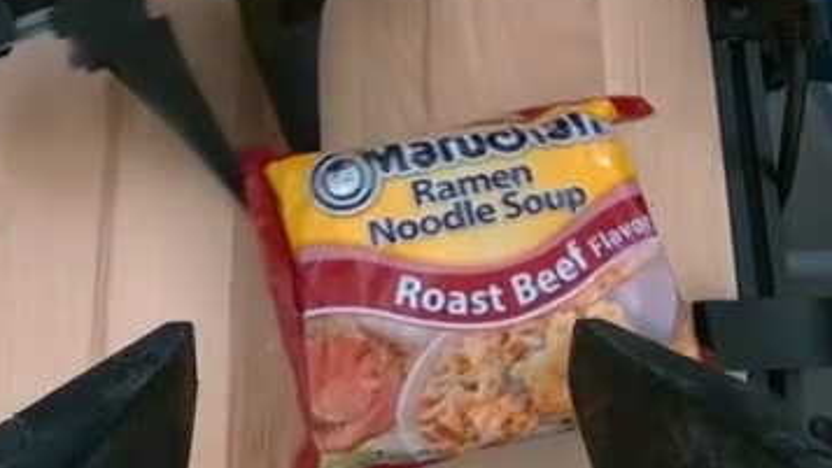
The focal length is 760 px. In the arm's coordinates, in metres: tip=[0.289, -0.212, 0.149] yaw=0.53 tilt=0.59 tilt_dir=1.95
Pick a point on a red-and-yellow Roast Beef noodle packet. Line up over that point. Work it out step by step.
Red-and-yellow Roast Beef noodle packet: pixel (467, 301)
Where the gripper would land: (316, 381)
Error right in the picture: about 0.045 m
Error up in the picture: about 0.023 m
Picture right, in the arm's axes = (cos(yaw), sin(yaw)) = (cos(0.53), sin(0.53)) = (0.863, 0.506)
Picture up, in the arm's axes = (-sin(yaw), cos(yaw)) = (-0.506, 0.863)
Move = error right * picture right + error up * picture up = 0.045 * (0.863, 0.506) + 0.023 * (-0.506, 0.863) = (0.027, 0.043) m
Goal = tip + move = (0.289, -0.212) + (0.027, 0.043) = (0.316, -0.169) m
Length of the move = sqrt(0.027^2 + 0.043^2) = 0.051 m
Lined up already (within 0.02 m)? 0.051 >= 0.02, so no
